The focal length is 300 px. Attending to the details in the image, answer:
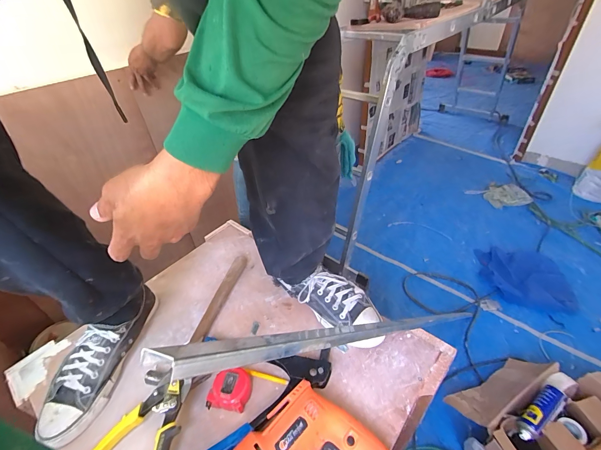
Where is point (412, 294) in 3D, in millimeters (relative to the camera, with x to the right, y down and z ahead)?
(488, 301, 1317)

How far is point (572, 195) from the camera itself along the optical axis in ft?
5.269

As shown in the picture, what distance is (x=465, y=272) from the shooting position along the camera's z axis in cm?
136.6

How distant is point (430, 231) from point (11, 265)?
158.7 cm

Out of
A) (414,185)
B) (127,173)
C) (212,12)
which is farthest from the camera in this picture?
(414,185)

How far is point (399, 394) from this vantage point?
0.503 m

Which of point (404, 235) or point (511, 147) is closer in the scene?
point (404, 235)

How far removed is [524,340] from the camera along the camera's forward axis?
109.9 cm

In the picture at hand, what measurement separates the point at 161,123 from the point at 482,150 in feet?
7.194

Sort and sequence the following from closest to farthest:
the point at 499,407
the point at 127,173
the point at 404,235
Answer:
the point at 127,173 < the point at 499,407 < the point at 404,235

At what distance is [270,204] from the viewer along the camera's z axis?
18.58 inches

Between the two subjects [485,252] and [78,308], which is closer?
[78,308]

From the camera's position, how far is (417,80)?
2.197m

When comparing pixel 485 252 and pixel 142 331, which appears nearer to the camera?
pixel 142 331

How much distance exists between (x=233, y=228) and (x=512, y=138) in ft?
6.913

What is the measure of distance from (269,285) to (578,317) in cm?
121.9

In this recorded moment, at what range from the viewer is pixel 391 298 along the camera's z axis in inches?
52.38

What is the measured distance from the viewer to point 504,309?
1.199 metres

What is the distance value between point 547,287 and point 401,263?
0.557 metres

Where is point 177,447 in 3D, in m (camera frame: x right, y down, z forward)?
(-0.189, 0.343, 0.466)

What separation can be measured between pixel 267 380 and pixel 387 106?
0.947 meters

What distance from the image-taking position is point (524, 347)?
3.507ft

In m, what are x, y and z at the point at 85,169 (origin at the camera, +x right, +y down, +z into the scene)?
(-0.739, -0.193, 1.042)
